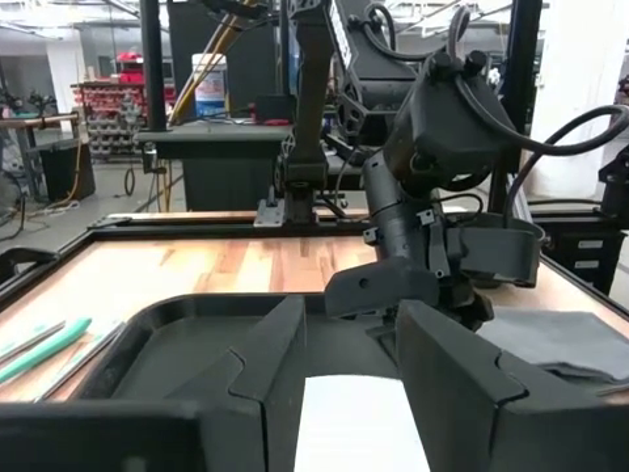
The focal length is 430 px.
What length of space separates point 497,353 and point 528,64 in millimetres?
750

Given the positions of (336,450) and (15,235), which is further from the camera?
(15,235)

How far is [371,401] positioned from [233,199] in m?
2.56

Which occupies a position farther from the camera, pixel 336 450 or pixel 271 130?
pixel 271 130

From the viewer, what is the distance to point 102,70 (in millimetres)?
4983

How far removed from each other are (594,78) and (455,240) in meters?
3.98

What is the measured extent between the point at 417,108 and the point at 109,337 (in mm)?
378

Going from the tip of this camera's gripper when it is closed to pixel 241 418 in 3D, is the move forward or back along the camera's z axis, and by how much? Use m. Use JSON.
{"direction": "back", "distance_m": 0.062}

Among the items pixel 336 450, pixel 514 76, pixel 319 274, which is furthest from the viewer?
pixel 514 76

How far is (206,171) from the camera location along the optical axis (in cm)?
291.1

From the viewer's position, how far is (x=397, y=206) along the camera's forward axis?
0.31 meters

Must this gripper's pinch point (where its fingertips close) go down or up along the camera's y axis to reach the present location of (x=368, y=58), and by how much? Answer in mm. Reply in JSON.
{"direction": "up", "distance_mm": 172}

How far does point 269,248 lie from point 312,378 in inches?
13.41

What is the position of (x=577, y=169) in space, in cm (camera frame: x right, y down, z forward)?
(219.6, -55.3, 353.3)

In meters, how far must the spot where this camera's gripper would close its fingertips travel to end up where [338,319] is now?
0.38

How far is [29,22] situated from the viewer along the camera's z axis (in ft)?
14.98

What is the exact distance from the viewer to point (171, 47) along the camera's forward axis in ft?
6.37

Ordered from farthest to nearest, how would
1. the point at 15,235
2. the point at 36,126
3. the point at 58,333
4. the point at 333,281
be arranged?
the point at 36,126, the point at 15,235, the point at 58,333, the point at 333,281

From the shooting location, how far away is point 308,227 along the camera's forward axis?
750 millimetres

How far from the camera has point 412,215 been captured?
1.004ft

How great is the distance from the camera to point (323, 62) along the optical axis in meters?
0.57

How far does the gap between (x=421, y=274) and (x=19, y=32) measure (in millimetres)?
5765

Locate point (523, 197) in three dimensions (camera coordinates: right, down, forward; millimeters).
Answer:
(355, -65, 719)

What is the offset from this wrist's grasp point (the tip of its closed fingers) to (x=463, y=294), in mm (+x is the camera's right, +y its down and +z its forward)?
(97, 22, 196)

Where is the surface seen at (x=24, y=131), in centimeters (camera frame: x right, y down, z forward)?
(-243.4, -87.3, 352.0)

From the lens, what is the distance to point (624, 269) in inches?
98.85

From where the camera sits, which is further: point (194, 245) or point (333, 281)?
point (194, 245)
